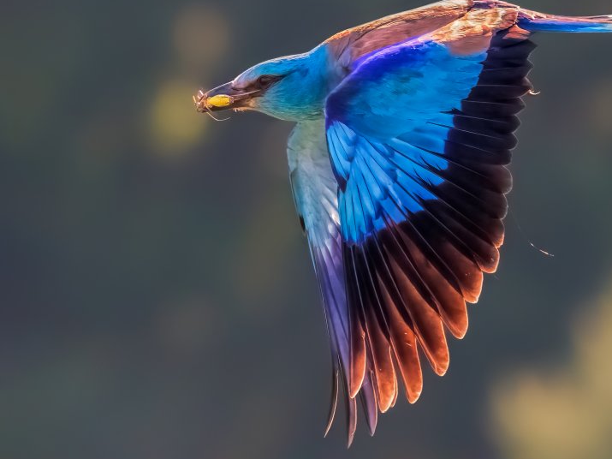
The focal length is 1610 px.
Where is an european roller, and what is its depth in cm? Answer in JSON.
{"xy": [402, 175], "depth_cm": 96.9}
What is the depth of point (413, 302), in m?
0.962
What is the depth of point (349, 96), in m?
0.986
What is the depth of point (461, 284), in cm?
94.5
